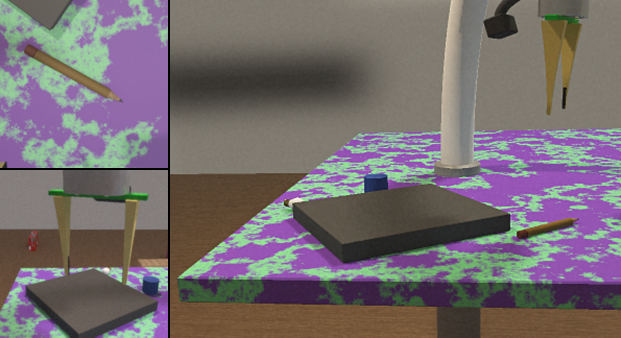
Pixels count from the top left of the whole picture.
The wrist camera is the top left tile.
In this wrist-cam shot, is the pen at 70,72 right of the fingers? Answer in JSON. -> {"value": false}
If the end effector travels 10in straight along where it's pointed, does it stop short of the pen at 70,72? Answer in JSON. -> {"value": false}
